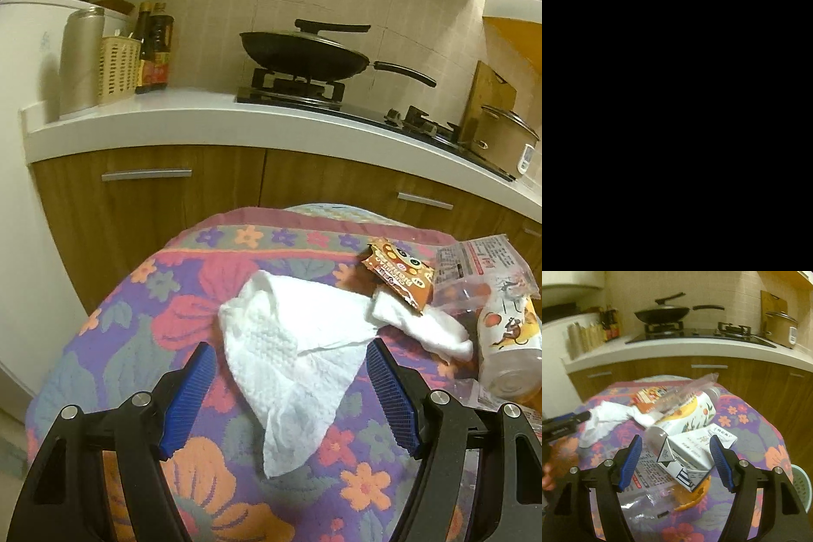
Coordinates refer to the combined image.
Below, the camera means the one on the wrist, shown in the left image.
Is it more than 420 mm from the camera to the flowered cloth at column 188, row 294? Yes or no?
no

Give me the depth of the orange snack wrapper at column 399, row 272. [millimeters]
233 mm.

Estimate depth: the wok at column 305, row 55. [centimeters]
Somewhere near 41.6 cm.

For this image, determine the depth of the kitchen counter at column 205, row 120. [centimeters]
That's 30.3 cm.

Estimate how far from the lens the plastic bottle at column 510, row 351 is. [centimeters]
Around 13.1 cm.

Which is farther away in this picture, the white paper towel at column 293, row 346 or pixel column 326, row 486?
The white paper towel at column 293, row 346 is deeper.

